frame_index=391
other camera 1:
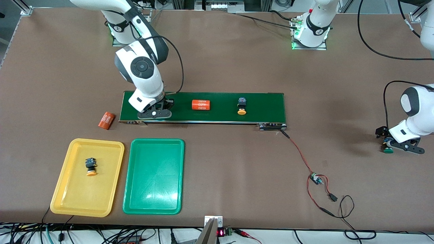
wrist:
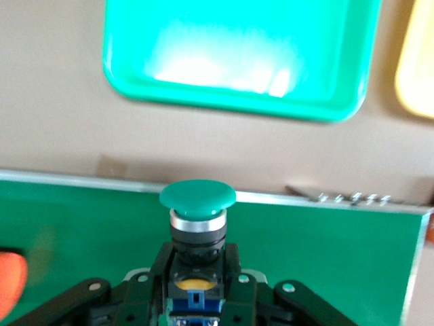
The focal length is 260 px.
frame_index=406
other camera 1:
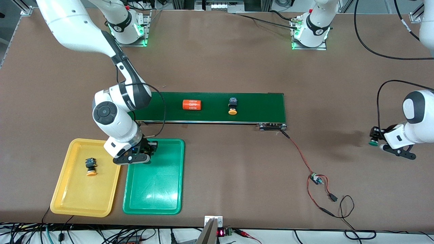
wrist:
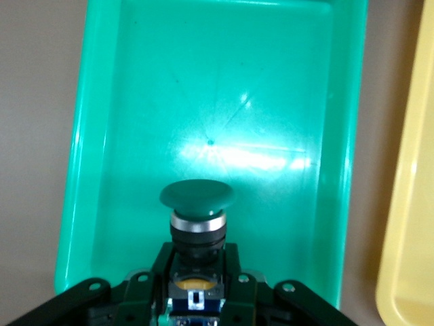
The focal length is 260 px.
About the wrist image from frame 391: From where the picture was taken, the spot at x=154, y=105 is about 26.5 centimeters away.
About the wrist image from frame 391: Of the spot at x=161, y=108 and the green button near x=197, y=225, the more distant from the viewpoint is the spot at x=161, y=108.
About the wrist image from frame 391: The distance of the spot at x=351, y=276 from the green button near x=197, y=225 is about 18.8 centimeters.
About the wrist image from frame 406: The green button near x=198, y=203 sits 12.7 centimeters from the camera.
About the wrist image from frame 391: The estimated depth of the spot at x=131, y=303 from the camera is 9.5 centimeters.
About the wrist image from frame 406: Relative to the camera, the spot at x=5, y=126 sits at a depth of 26.6 centimeters.
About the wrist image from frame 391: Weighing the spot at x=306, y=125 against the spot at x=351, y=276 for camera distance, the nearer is the spot at x=351, y=276.
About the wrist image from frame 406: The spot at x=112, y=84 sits 26.2 centimeters from the camera.
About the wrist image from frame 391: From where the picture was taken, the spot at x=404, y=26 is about 27.9 centimeters away.
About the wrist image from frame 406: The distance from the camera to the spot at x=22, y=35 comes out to 26.9 centimeters.
